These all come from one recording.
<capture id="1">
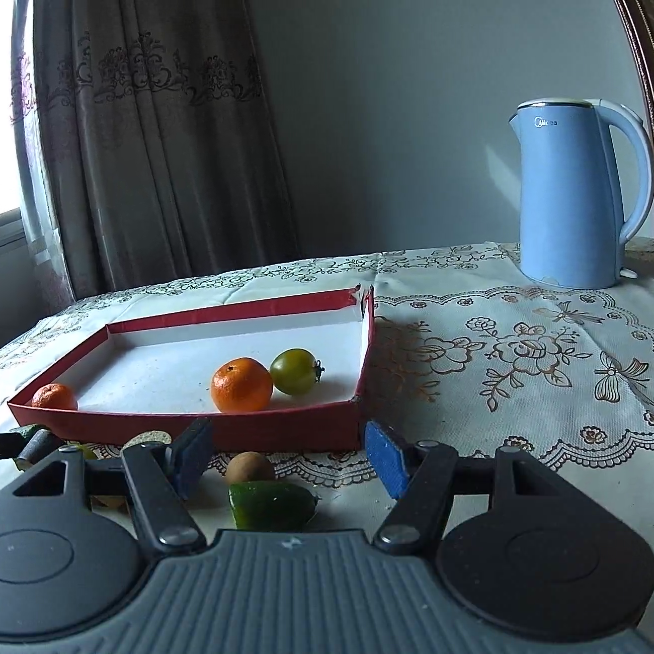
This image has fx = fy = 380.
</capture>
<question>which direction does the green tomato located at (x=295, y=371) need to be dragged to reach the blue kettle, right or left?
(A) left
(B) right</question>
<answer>(B) right</answer>
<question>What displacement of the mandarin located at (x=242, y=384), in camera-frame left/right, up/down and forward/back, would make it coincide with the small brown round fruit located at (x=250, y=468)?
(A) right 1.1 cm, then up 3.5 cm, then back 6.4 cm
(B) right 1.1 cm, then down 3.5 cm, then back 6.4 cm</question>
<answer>(B) right 1.1 cm, then down 3.5 cm, then back 6.4 cm</answer>
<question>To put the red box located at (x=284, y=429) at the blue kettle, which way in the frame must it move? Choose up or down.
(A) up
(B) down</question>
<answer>(A) up</answer>
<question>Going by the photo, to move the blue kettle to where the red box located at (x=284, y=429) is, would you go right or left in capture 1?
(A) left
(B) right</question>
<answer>(A) left</answer>
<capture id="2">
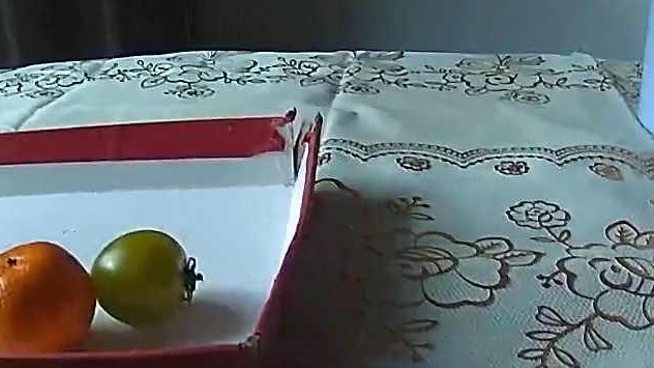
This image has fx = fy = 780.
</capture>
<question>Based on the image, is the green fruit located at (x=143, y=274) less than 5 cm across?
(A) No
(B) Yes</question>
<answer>(B) Yes</answer>
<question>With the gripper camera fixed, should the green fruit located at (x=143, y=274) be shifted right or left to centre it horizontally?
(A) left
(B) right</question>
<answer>(B) right</answer>
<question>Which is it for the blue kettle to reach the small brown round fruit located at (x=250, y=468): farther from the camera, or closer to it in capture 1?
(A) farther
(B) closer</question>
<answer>(B) closer</answer>
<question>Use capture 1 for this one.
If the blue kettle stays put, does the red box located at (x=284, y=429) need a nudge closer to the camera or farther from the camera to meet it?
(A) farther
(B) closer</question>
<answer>(A) farther</answer>
